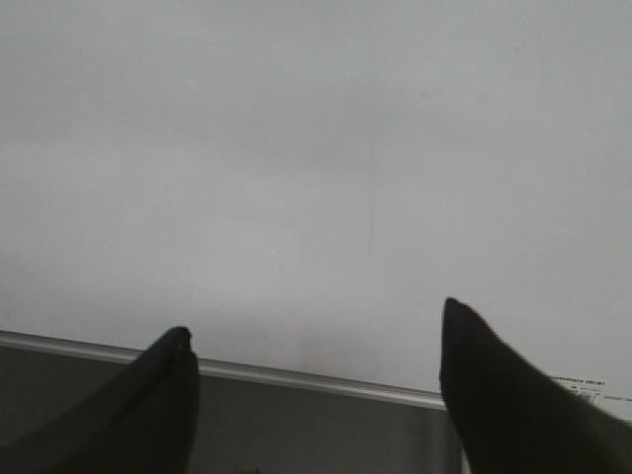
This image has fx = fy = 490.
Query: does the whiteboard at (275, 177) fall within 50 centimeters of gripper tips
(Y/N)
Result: Y.
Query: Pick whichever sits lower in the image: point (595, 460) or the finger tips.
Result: Point (595, 460).
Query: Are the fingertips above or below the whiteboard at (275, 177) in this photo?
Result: Below.
